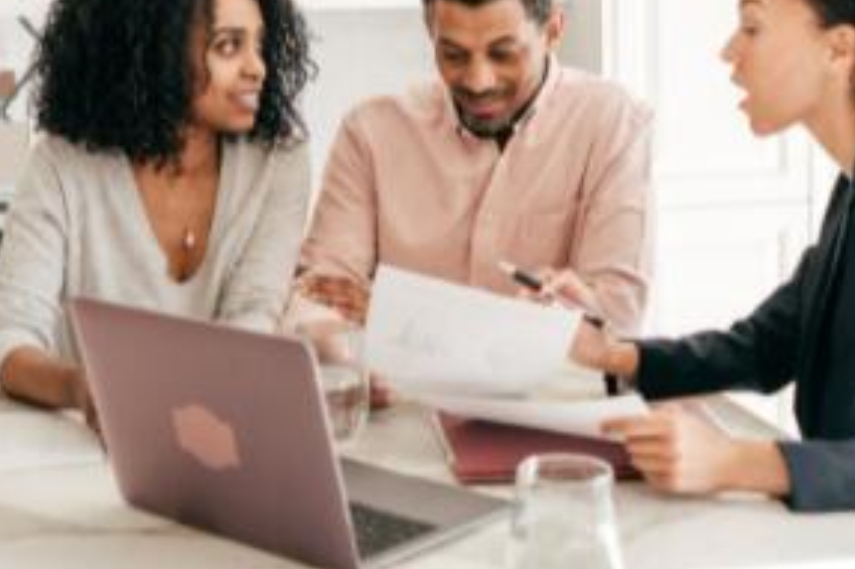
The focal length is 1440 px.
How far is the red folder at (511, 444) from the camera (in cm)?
147.2
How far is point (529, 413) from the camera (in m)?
1.47
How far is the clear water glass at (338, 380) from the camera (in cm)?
149.0
